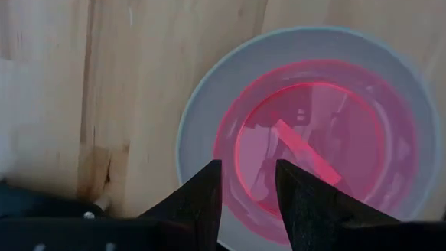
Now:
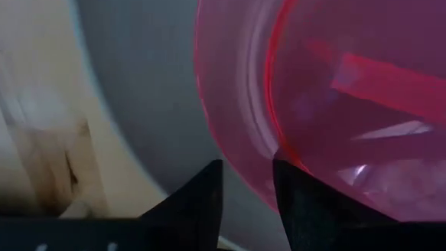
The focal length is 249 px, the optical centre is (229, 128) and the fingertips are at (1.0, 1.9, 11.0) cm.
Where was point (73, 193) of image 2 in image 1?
[104, 189]
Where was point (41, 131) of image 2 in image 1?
[100, 147]
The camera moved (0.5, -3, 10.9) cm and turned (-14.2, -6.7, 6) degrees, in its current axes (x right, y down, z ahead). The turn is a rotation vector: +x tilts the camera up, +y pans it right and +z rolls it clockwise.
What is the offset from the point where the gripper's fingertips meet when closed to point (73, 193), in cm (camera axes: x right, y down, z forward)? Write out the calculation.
Match in image 1: (104, 189)
Lens distortion: small
With the camera's turn undone = (104, 189) rotated by (14.2, 6.7, -6) degrees = (145, 135)
Parallax in x = 145 − 73 = 72 px
Pixels from centre = 145 − 229 = -84 px
Depth = (focal length × move right − pixels from centre × move ahead) ÷ parallax = (249 × 0.5 − (-84) × 10.9) ÷ 72 = (124.5 − (-915.6)) ÷ 72 = 1040.1 ÷ 72 = 14.4 cm
Right of the camera = (x − centre x) × depth ÷ focal length = (73 − 229) × 14.4 ÷ 249 = -9.0 cm
Down from the camera = (y − centre y) × depth ÷ focal length = (193 − 128) × 14.4 ÷ 249 = 3.8 cm
From the fingertips = (right, down, depth) − fingertips = (-9.0, 3.8, 14.4) − (1.0, 1.9, 11.0) = (-10.0, 1.9, 3.4) cm
Would closing now pinch that exact spot? no
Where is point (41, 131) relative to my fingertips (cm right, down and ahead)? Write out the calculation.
Match in image 1: (100, 147)
Lens distortion: small
With the camera's turn undone = (100, 147) rotated by (14.2, 6.7, -6) degrees = (134, 97)
Parallax in x = 134 − 41 = 93 px
Pixels from centre = 134 − 229 = -95 px
Depth = (focal length × move right − pixels from centre × move ahead) ÷ parallax = (249 × 0.5 − (-95) × 10.9) ÷ 93 = (124.5 − (-1035.5)) ÷ 93 = 1160 ÷ 93 = 12.5 cm
Right of the camera ≈ -9.6 cm
Down from the camera ≈ 0.1 cm
From the fingertips = (right, down, depth) − fingertips = (-9.6, 0.1, 12.5) − (1.0, 1.9, 11.0) = (-10.6, -1.8, 1.5) cm
Would closing now pinch that exact spot? no
